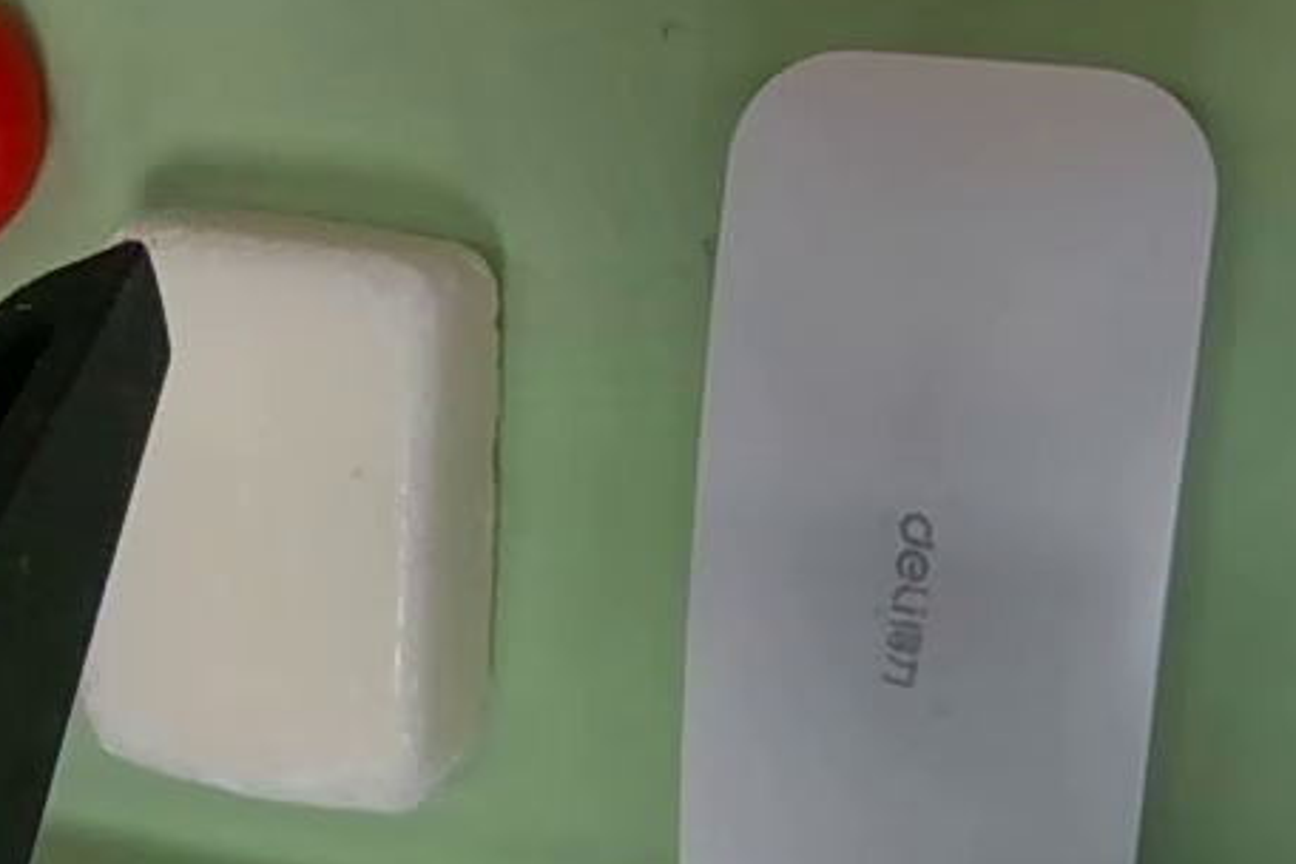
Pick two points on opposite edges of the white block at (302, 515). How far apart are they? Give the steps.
Physical size ≈ 8.5 cm
Opposite edges: (272, 797), (333, 226)
Apparent size = √((333 - 272)² + (797 - 226)²) = 574 px
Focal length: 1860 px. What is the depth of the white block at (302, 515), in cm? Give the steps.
Depth = focal length × physical size / apparent size = 1860 × 8.5 / 574 = 27.5 cm
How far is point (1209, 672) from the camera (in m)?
0.252
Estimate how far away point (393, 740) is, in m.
0.268
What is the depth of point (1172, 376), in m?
0.222
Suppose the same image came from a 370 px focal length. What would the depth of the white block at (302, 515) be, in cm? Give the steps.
Depth = focal length × physical size / apparent size = 370 × 8.5 / 574 = 5.5 cm
